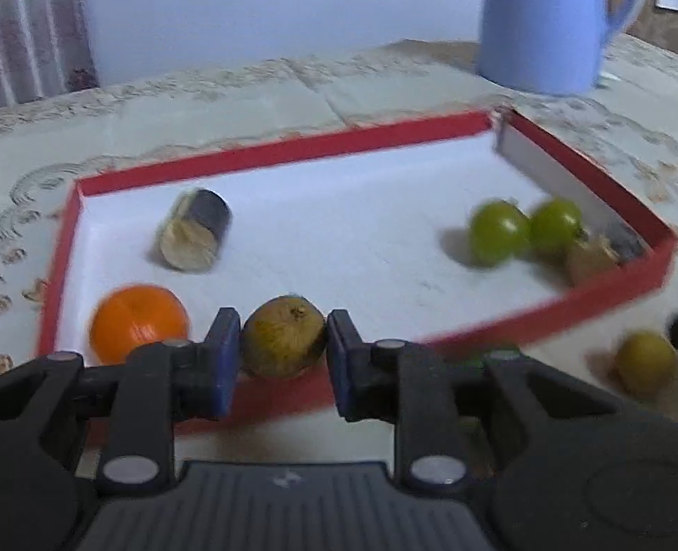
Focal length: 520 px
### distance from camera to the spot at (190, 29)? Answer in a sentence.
The camera is separated from the spot at (190, 29) by 1.09 m.

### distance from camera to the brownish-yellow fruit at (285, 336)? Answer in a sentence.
The camera is separated from the brownish-yellow fruit at (285, 336) by 0.14 m.

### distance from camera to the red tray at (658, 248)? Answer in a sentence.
The camera is separated from the red tray at (658, 248) by 0.23 m.

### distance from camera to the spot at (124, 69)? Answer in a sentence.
The camera is separated from the spot at (124, 69) by 1.16 m.

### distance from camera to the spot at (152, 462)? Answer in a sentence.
The camera is separated from the spot at (152, 462) by 0.07 m.

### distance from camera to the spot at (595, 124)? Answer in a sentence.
The camera is separated from the spot at (595, 124) by 0.45 m.

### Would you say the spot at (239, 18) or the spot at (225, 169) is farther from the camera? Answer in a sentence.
In this photo, of the spot at (239, 18) and the spot at (225, 169), the more distant one is the spot at (239, 18).

